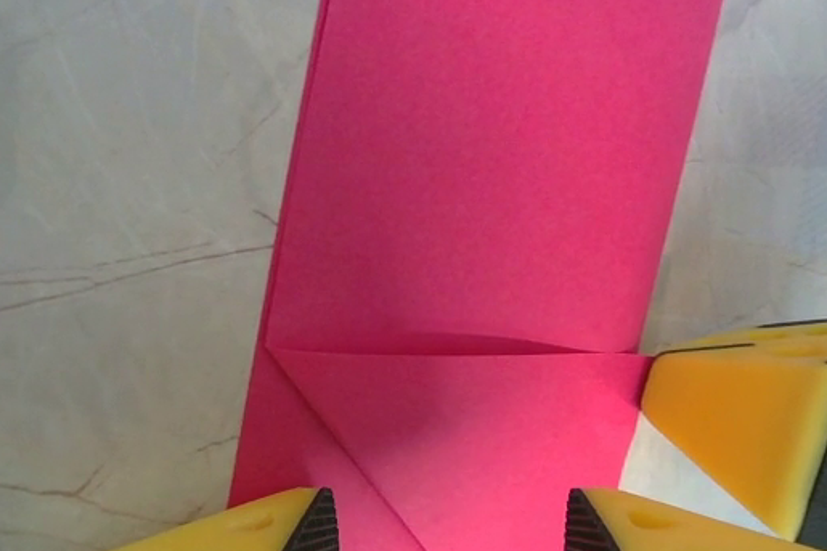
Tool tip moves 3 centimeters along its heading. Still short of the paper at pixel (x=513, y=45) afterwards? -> yes
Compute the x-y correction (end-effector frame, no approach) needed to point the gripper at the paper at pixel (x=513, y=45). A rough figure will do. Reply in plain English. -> To face the paper at pixel (x=513, y=45) head-on, the hand should translate 1 centimeter to the right and 6 centimeters up.
